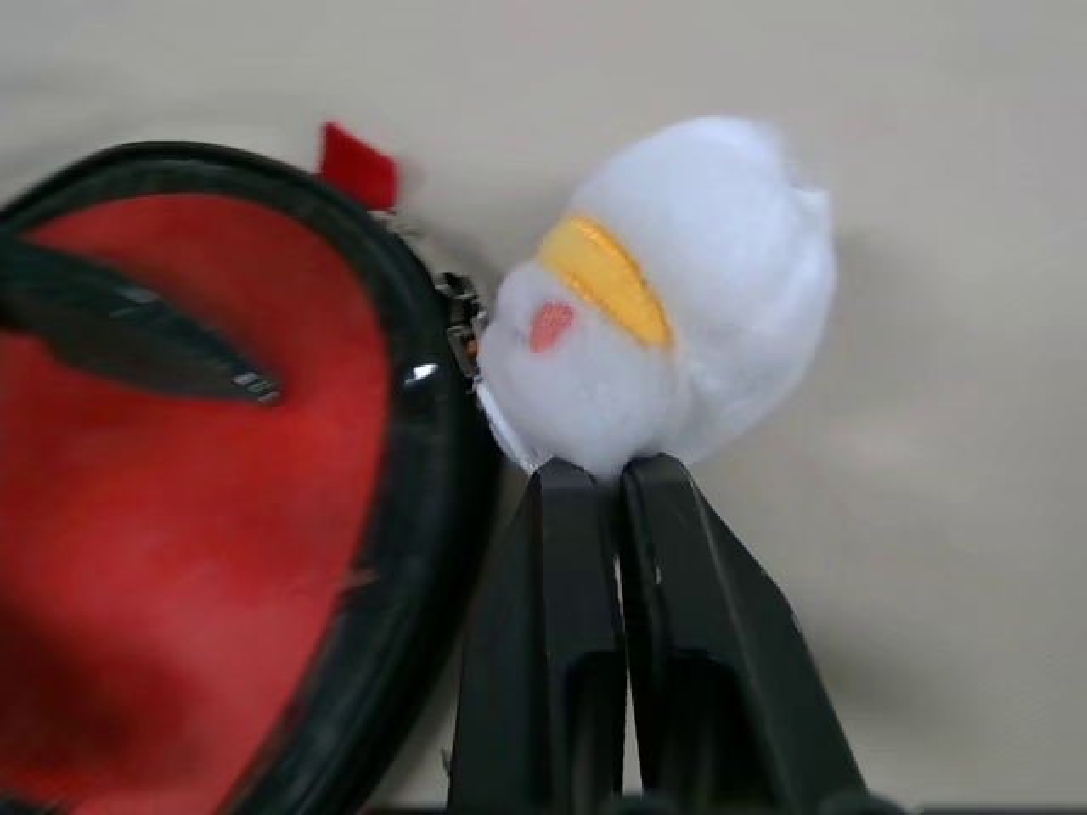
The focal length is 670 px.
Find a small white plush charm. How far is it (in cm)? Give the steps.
Pixel: (673, 304)
Endpoints: (511, 448), (800, 186)
Apparent size = sqrt((800 - 511)**2 + (448 - 186)**2) = 390 px
Physical size ~ 5.7 cm
Distance from the camera = focal length * physical size / apparent size = 670 * 5.7 / 390 = 9.8 cm
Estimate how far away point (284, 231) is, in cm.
16.3
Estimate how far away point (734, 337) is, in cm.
9.1
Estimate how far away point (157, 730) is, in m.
0.12
